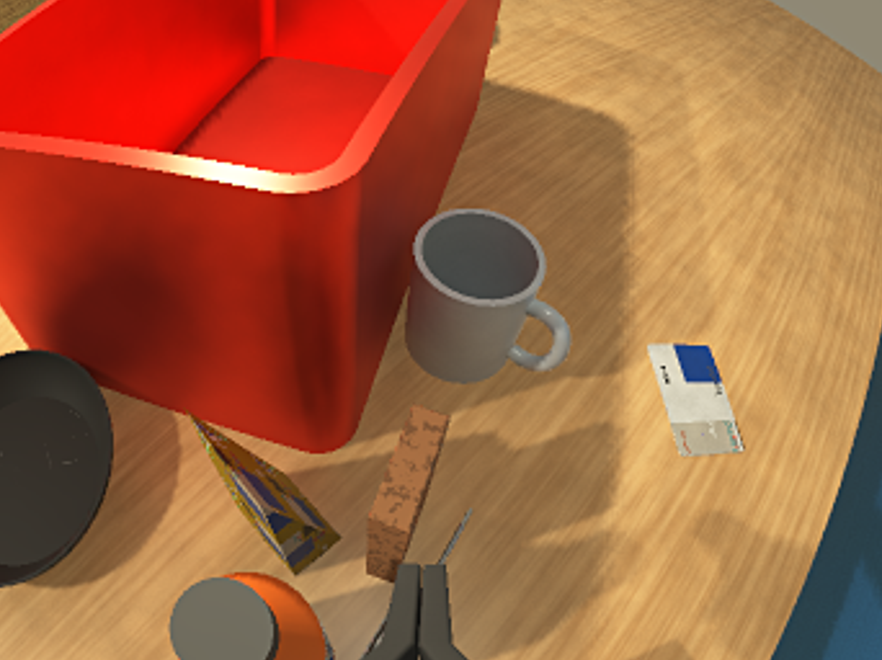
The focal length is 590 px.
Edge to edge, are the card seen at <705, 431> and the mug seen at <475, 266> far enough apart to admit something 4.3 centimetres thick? yes
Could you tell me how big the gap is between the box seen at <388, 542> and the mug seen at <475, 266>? around 7.4 centimetres
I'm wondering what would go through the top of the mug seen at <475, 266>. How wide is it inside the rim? around 6.4 centimetres
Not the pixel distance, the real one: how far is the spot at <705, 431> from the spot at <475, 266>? around 18.5 centimetres
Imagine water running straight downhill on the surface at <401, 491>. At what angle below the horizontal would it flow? around 0 deg
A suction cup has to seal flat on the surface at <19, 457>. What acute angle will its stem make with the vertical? around 0 deg
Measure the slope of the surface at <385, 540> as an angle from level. around 90 deg
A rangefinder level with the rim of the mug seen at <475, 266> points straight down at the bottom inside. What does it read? around 7.5 centimetres
